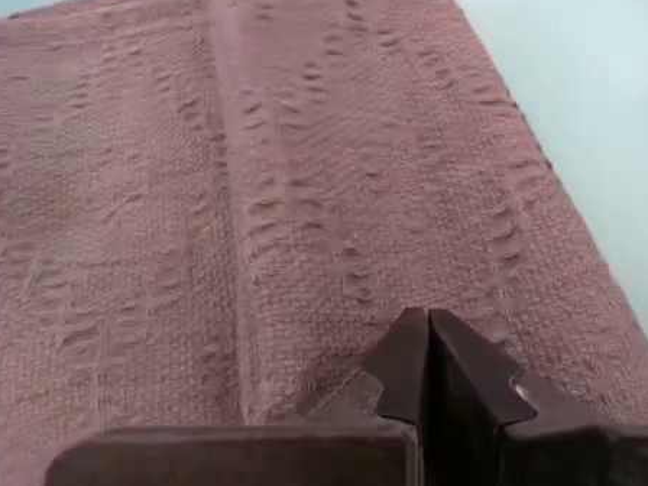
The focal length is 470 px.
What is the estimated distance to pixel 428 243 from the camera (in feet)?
0.417

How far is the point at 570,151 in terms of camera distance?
14.6cm

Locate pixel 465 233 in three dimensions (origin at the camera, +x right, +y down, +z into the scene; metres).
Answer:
(0.039, -0.003, 0.126)

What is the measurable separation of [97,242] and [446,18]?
0.463ft

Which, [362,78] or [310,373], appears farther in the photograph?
[362,78]

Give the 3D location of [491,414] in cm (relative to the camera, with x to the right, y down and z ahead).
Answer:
(2.2, 2.3, 5.9)

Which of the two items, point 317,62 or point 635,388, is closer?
point 635,388

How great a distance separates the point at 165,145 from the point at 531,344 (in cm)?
13.2

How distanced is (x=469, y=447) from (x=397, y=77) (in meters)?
0.124

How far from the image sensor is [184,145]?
16.5cm

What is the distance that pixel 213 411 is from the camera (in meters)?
0.120

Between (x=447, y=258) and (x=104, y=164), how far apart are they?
11.8cm

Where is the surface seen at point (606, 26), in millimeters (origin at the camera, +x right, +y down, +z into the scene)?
(110, -85, 170)

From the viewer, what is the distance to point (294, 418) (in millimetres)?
109

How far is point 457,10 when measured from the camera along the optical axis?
17.0 cm

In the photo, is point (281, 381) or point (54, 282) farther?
point (54, 282)

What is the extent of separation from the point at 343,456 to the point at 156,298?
113 millimetres

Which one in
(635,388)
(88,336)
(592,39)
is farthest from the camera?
(592,39)

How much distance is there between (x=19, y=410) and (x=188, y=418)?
4.4 cm

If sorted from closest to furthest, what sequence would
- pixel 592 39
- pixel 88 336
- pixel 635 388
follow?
pixel 635 388 < pixel 88 336 < pixel 592 39

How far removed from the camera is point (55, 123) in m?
0.179

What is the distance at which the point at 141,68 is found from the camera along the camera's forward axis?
0.619 feet

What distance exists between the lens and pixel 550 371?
10.5cm
